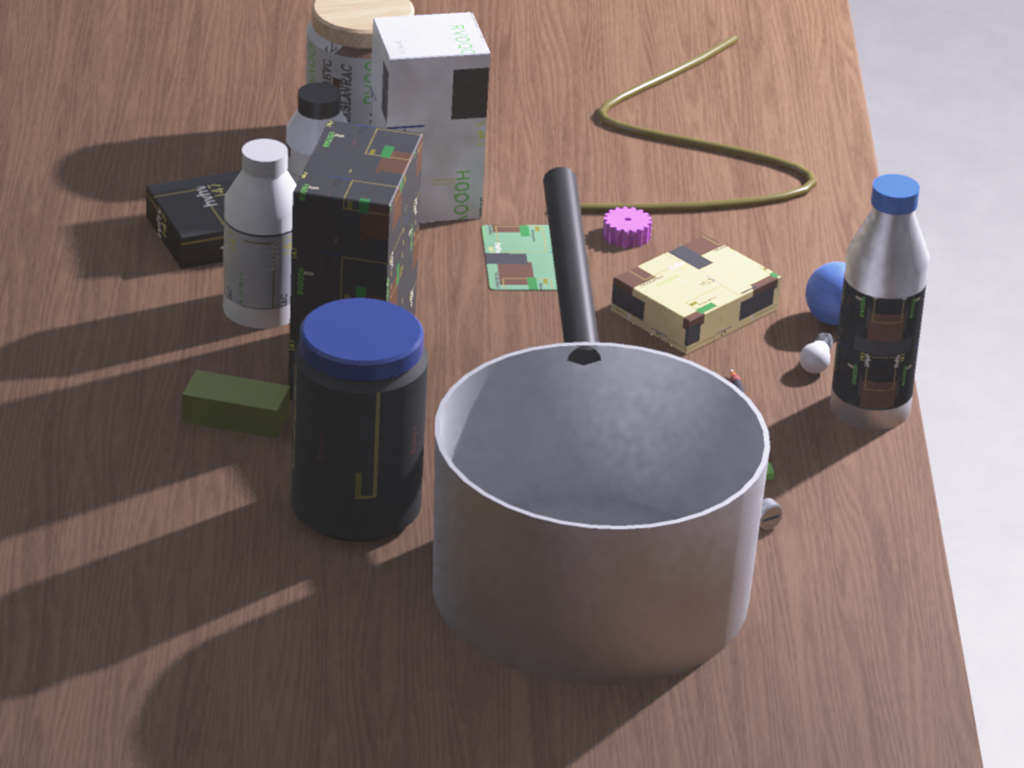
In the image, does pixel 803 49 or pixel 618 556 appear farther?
pixel 803 49

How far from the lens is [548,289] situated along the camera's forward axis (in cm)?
269.8

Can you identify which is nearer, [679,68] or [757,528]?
[757,528]

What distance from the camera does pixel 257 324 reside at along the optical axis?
2638 millimetres

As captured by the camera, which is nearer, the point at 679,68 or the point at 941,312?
the point at 679,68

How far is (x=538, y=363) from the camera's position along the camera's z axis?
2.43 metres

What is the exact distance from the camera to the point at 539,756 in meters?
2.27

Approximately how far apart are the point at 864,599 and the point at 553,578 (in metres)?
0.23

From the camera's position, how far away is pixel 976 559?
3.94m

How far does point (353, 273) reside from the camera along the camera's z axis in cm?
250.6

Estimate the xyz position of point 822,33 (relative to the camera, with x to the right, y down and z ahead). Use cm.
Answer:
(23.9, -27.0, 303.6)

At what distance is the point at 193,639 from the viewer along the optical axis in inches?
92.37

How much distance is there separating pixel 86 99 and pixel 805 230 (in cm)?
54.0

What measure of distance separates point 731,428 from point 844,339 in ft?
0.58

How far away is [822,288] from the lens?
2655 millimetres

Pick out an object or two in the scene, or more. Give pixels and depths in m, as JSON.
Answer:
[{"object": "block", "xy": [236, 404], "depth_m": 2.523}, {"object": "box", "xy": [695, 294], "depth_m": 2.652}]

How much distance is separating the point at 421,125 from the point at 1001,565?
1.38 m

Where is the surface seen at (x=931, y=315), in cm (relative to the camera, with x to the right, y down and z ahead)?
(46.0, -7.5, 432.4)
